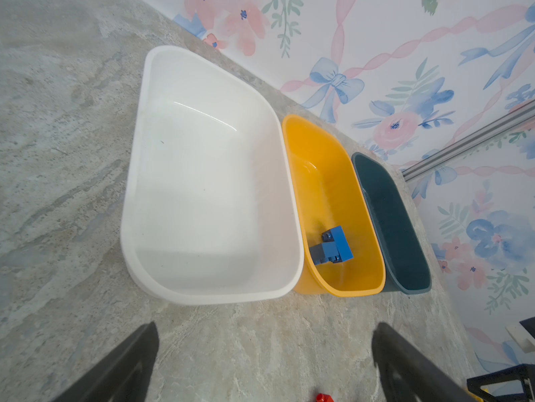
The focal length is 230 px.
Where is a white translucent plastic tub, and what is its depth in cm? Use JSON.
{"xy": [213, 246], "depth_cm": 24.2}
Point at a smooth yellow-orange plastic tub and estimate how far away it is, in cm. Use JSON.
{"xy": [331, 204], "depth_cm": 40.5}
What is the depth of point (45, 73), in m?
0.21
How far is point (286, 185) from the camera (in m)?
0.26
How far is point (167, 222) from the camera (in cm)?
22.3
